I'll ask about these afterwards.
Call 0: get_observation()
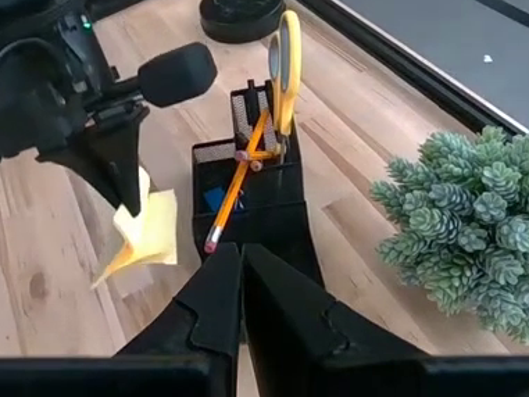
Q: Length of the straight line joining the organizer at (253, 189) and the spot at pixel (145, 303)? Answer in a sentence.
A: From the organizer at (253, 189) to the spot at pixel (145, 303) it is 14.5 cm.
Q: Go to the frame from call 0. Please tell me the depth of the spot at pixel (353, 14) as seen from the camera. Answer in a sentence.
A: Seen from the camera, the spot at pixel (353, 14) lies at a depth of 61.2 cm.
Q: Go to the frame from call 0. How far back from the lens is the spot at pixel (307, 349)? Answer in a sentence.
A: The image puts the spot at pixel (307, 349) at a depth of 6.2 cm.
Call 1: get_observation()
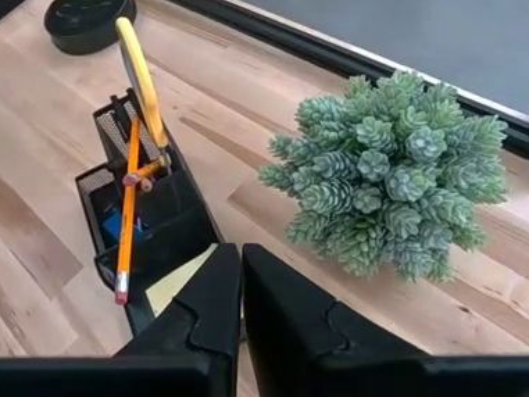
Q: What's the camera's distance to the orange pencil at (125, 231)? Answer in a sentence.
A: The image puts the orange pencil at (125, 231) at a depth of 28.0 cm.
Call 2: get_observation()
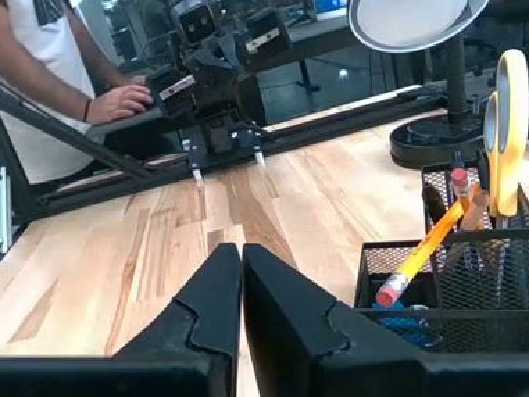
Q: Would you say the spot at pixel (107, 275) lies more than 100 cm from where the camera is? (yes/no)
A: no
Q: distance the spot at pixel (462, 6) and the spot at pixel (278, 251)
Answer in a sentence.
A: The distance from the spot at pixel (462, 6) to the spot at pixel (278, 251) is 28.5 cm.
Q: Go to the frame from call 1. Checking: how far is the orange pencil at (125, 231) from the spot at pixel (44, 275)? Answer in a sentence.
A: The distance of the orange pencil at (125, 231) from the spot at pixel (44, 275) is about 18.4 cm.
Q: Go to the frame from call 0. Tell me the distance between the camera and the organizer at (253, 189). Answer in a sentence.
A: The distance between the lens and the organizer at (253, 189) is 39.1 cm.
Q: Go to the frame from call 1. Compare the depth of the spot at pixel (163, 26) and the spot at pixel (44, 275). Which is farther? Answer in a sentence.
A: Comparing how far the spot at pixel (163, 26) and the spot at pixel (44, 275) are from the camera, the farther is the spot at pixel (163, 26).
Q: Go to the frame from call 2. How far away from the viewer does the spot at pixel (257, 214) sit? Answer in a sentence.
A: Looking through the camera, the spot at pixel (257, 214) is about 56.1 cm away.
